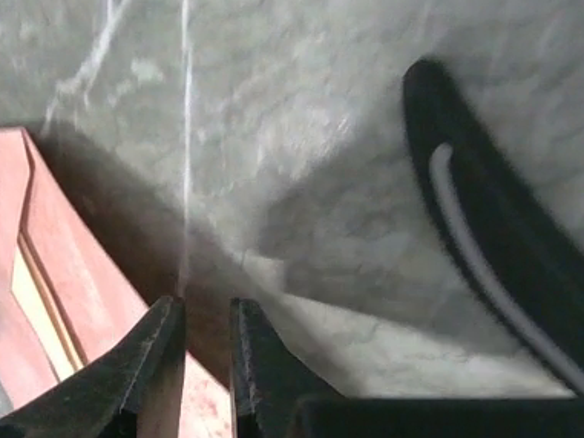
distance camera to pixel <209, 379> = 8 inches
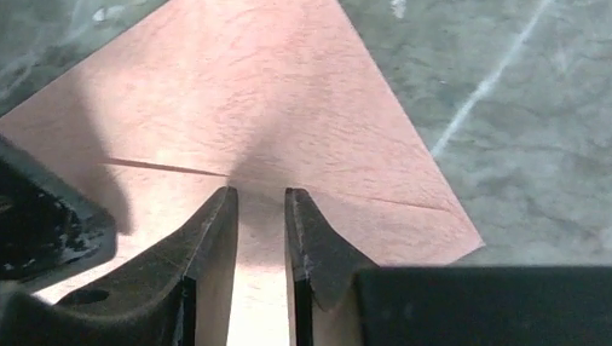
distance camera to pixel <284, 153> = 6 inches
